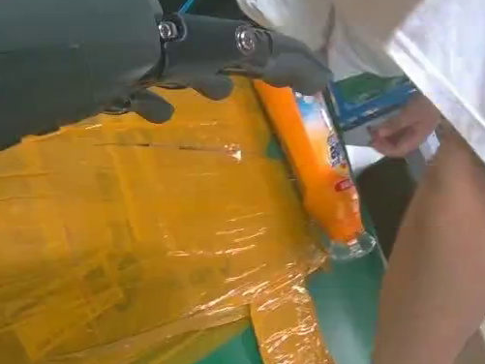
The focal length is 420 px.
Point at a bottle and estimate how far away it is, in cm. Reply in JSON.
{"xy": [298, 113], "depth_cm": 55.1}
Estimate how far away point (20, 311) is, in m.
0.238
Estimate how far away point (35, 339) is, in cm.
24.0
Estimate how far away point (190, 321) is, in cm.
34.9
